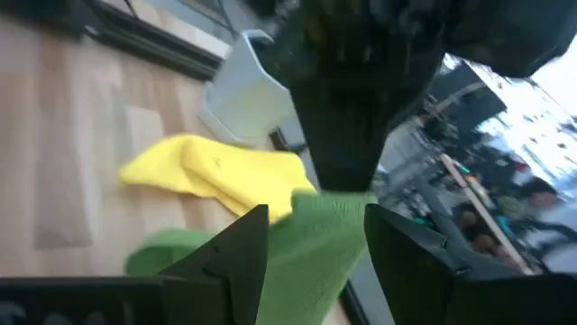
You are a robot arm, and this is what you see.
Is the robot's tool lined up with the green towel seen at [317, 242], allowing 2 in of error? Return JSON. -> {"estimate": true}
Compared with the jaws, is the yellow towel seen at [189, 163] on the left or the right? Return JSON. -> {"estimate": "left"}
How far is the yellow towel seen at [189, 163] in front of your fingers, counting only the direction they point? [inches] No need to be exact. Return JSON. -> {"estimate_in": 9}
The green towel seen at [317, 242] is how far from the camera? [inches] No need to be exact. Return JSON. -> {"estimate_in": 5}
